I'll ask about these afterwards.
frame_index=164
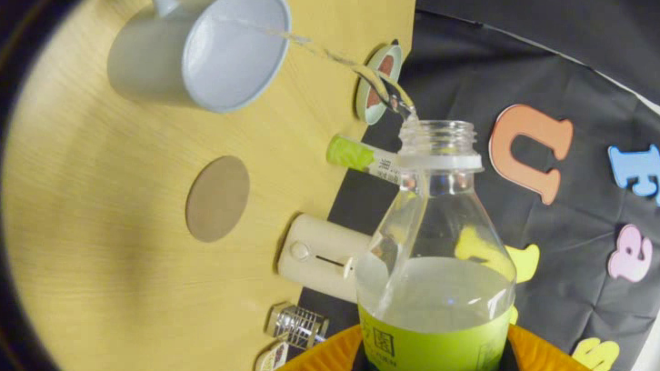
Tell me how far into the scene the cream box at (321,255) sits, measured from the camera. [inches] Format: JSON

{"result_in": 20.5}

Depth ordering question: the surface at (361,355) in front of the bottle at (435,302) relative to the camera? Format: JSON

{"result": false}

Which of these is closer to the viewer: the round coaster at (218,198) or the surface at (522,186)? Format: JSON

{"result": "round coaster at (218,198)"}

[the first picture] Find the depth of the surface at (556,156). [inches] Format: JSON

{"result_in": 28.1}

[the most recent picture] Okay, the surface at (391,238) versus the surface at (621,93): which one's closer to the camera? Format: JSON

{"result": "surface at (391,238)"}

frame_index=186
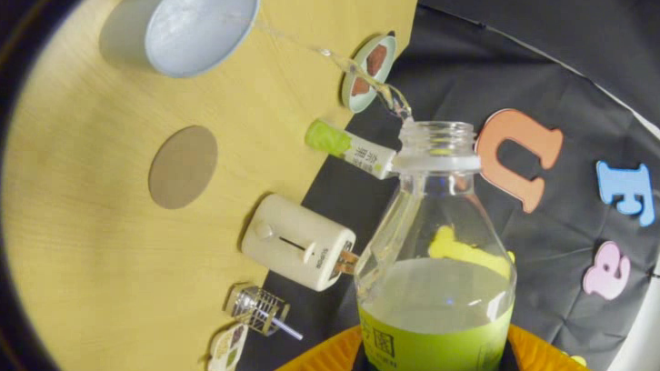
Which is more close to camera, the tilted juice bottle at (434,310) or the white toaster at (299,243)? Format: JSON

{"result": "tilted juice bottle"}

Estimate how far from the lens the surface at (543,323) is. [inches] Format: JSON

{"result_in": 25.7}

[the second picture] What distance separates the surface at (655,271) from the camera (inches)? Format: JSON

{"result_in": 23.4}

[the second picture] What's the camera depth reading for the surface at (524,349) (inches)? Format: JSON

{"result_in": 3.2}

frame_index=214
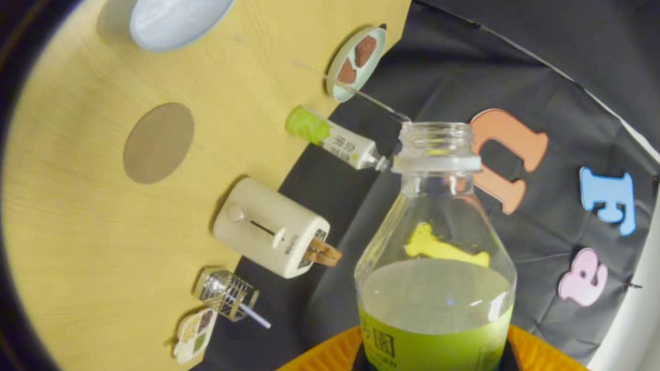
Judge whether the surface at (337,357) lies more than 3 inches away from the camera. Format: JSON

{"result": true}

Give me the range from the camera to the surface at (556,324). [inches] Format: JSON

{"result_in": 27.0}

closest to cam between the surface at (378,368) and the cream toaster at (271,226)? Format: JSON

{"result": "surface at (378,368)"}

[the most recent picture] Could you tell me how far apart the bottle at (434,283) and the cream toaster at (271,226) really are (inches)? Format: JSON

{"result_in": 17.2}

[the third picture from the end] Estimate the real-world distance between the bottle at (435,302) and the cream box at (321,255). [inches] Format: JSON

{"result_in": 17.7}

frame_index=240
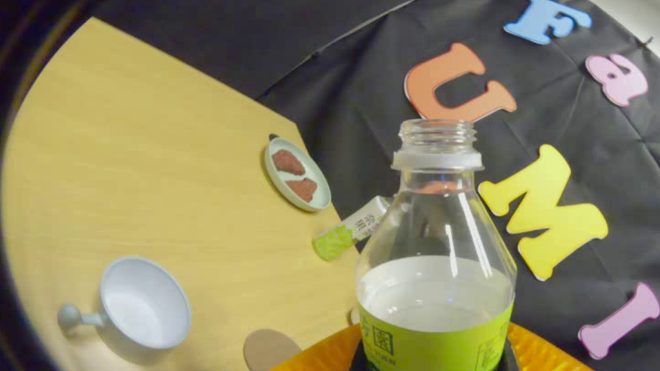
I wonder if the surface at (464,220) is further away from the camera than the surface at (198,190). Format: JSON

{"result": false}

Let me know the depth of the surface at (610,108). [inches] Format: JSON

{"result_in": 22.1}

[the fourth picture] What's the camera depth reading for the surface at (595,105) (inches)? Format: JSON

{"result_in": 23.1}

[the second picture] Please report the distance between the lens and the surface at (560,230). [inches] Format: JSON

{"result_in": 27.5}

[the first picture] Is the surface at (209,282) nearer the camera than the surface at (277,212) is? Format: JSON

{"result": true}

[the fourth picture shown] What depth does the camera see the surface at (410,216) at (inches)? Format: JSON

{"result_in": 4.0}

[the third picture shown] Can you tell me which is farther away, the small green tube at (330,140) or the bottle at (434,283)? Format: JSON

{"result": "small green tube"}

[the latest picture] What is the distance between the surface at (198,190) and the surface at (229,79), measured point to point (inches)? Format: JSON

{"result_in": 27.4}

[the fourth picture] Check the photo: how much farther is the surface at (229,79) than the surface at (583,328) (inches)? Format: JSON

{"result_in": 20.1}

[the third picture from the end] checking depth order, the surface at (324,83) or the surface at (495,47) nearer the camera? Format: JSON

{"result": "surface at (324,83)"}

